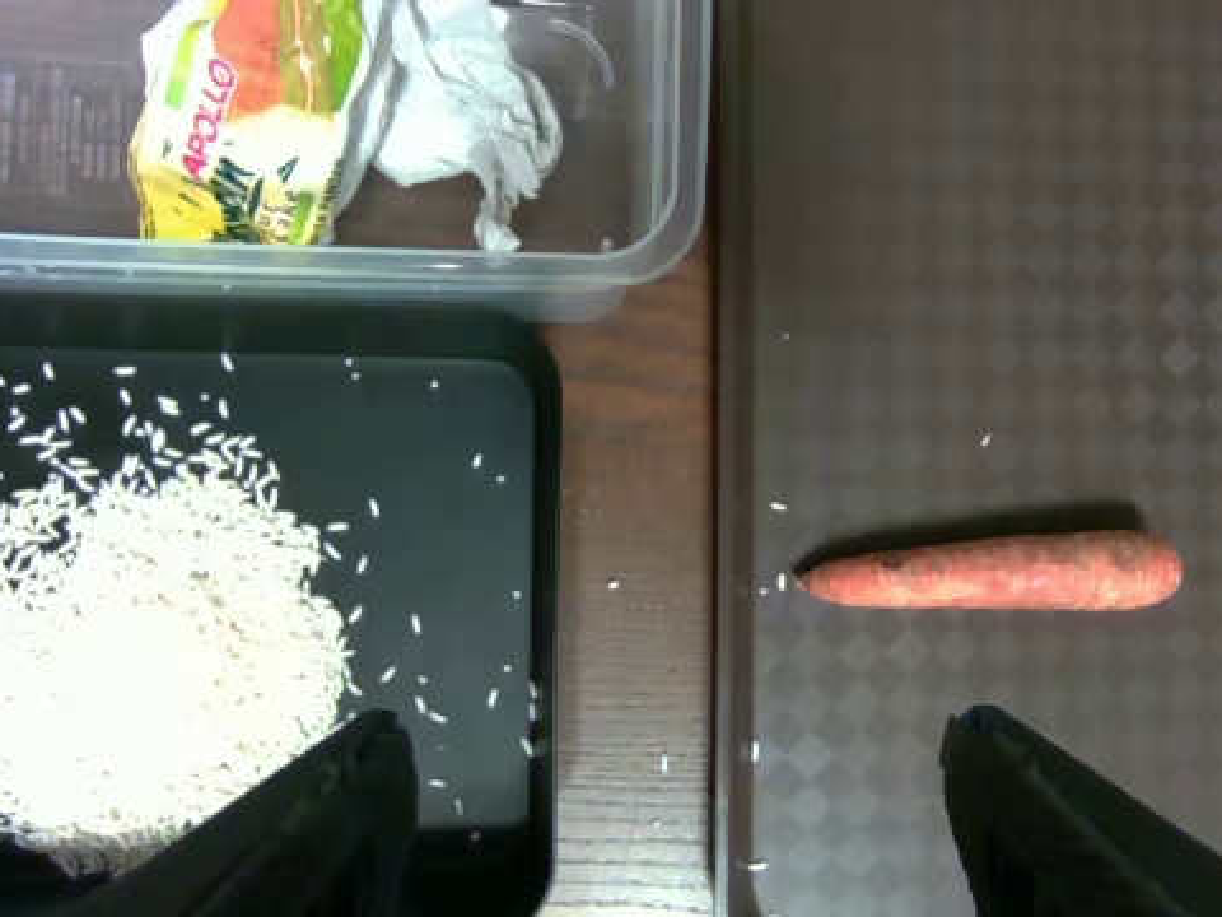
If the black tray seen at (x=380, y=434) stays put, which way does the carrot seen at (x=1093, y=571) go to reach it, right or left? Left.
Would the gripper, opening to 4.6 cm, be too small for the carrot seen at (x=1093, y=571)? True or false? False.
